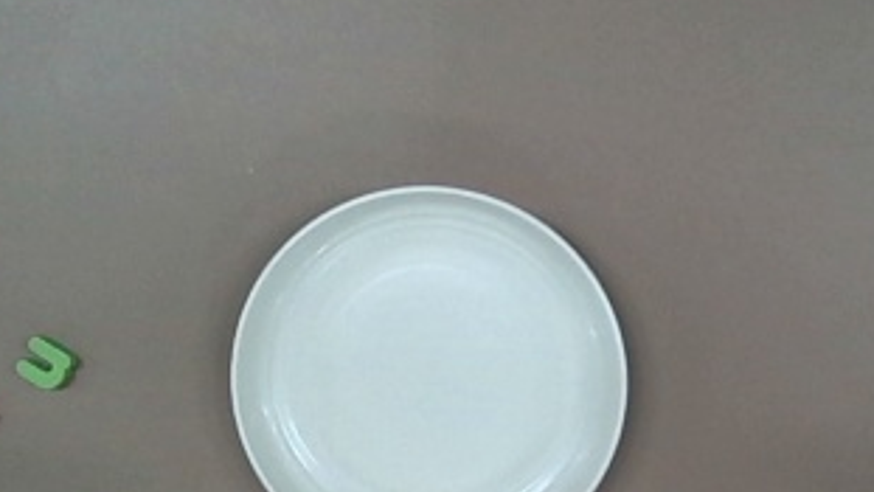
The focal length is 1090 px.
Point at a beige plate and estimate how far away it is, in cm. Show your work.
Position in the image: (425, 380)
Edge pixels: (231, 380), (628, 380)
Apparent span = 628 − 231 = 397 px
True span ≈ 20.0 cm
Distance = focal length × true span ÷ apparent span = 1090 × 20.0 ÷ 397 = 54.9 cm
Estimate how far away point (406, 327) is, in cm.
56.1
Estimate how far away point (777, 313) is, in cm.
56.3
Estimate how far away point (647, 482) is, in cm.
57.9
